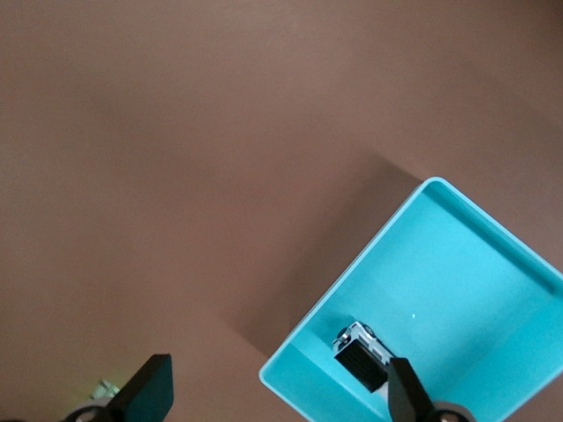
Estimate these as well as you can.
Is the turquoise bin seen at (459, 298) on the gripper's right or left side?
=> right
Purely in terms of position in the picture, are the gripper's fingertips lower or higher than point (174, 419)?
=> higher
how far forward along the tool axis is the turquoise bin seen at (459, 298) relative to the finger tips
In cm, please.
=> 32.9 cm
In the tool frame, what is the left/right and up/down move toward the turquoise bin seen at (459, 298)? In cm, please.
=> right 22.1 cm, then down 7.1 cm
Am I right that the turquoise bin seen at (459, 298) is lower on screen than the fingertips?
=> no
